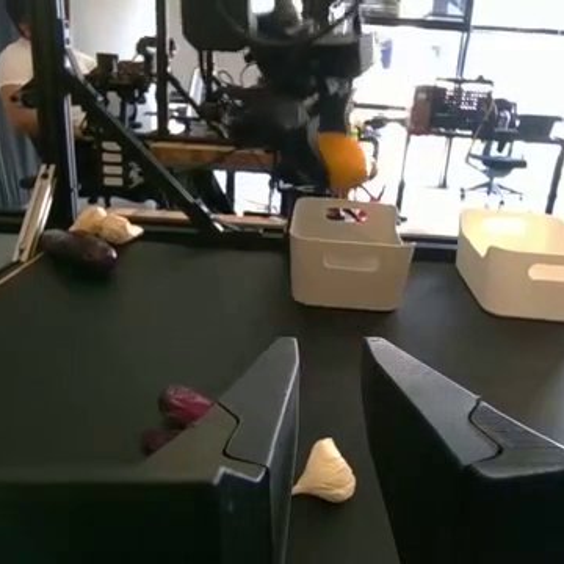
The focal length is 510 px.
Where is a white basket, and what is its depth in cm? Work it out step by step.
Pixel: (351, 257)
Edges: (292, 250), (410, 259)
Apparent size = √((410 − 292)² + (259 − 250)²) = 118 px
True size ≈ 12.6 cm
Depth = focal length × true size ÷ apparent size = 510 × 12.6 ÷ 118 = 54.5 cm
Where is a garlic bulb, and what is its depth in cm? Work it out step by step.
Pixel: (328, 480)
Edges: (308, 464), (354, 487)
Apparent size = √((354 − 308)² + (487 − 464)²) = 51 px
True size ≈ 3.0 cm
Depth = focal length × true size ÷ apparent size = 510 × 3.0 ÷ 51 = 30.0 cm
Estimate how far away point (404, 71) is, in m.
3.347
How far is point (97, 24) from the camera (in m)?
2.884
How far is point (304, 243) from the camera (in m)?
0.541
